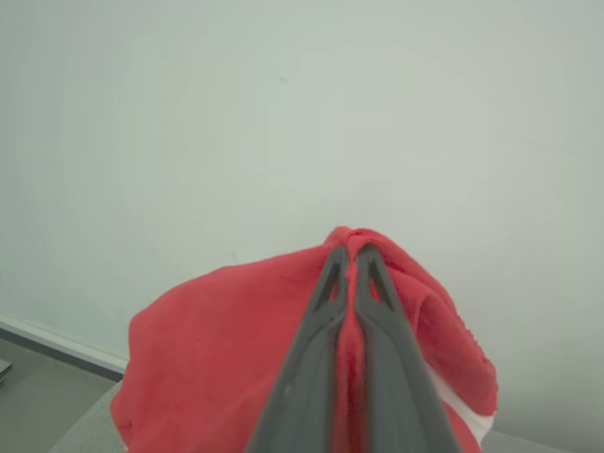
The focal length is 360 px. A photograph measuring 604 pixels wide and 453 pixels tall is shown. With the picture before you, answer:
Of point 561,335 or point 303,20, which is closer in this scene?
point 303,20

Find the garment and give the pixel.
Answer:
(207, 348)

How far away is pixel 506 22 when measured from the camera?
0.955ft

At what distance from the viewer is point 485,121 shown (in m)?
0.321

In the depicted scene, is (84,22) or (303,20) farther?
(84,22)

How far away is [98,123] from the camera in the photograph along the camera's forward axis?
43.0cm

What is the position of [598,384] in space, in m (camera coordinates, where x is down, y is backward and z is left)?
(0.195, -0.377, -0.364)

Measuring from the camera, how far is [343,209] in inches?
15.27

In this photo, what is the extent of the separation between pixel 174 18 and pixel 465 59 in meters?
0.279

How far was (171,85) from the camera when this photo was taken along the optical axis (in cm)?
39.2

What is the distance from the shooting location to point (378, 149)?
0.357 m

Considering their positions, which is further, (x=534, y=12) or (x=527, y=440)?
(x=527, y=440)

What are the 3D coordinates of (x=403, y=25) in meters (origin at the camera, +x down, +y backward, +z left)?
(-0.180, -0.314, -0.091)

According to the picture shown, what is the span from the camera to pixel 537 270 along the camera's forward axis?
0.352 metres

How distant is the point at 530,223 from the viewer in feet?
1.110

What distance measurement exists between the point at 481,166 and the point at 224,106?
267 millimetres

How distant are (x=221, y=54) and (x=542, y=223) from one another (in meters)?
0.365

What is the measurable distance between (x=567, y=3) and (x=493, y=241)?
221 millimetres
